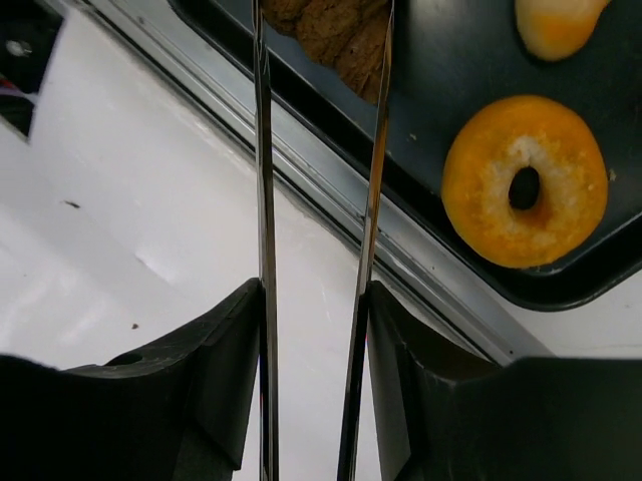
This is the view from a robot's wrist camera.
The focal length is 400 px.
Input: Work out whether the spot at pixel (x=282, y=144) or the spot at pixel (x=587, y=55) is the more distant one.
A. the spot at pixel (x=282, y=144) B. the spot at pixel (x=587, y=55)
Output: A
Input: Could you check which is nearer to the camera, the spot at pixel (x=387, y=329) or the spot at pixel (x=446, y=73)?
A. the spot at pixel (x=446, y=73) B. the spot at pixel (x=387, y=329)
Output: B
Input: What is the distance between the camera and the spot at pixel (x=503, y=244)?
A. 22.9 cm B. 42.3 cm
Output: A
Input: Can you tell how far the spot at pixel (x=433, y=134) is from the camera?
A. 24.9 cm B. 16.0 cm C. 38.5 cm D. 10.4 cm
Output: A
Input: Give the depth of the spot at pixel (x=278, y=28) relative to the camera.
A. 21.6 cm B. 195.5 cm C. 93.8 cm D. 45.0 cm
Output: A
